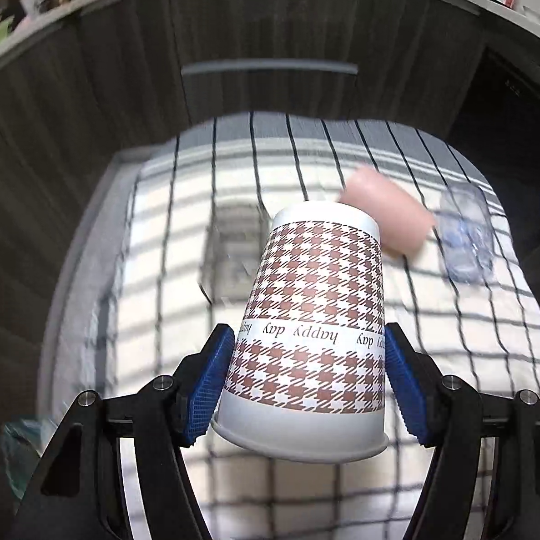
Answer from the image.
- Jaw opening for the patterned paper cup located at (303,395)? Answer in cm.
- 5.3 cm.
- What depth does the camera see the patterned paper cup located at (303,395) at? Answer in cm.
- 7.6 cm.
